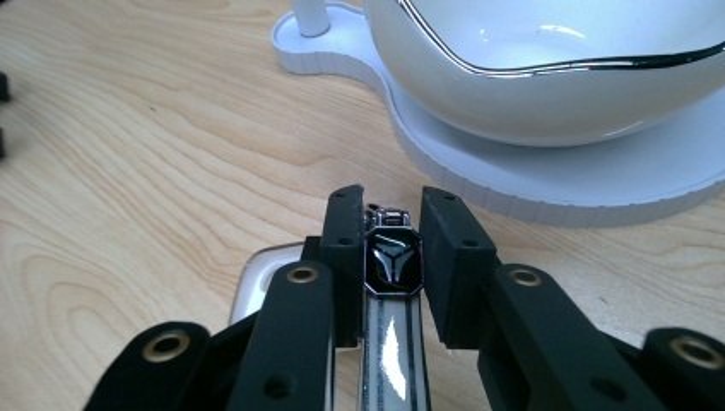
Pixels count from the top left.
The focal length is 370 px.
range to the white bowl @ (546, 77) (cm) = 9.8
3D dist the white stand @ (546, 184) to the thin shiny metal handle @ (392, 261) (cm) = 8.4
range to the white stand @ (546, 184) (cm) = 14.5
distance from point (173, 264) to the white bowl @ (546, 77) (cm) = 16.8
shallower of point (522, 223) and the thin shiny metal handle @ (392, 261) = thin shiny metal handle @ (392, 261)
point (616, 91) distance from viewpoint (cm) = 9.7
